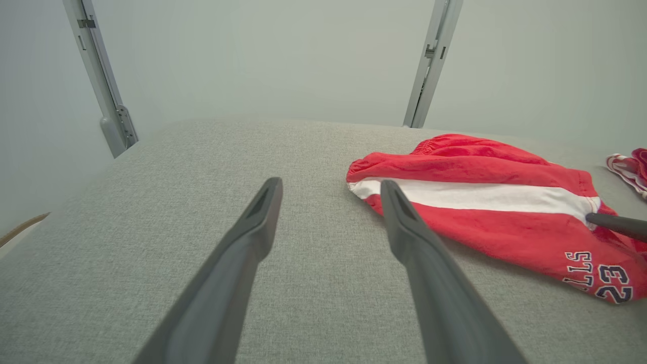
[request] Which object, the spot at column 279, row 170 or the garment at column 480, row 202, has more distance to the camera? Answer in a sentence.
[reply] The spot at column 279, row 170 is deeper.
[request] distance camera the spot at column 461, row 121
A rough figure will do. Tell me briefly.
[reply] 85 centimetres from the camera.
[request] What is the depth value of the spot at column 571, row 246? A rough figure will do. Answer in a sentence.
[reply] The depth is 22 centimetres.
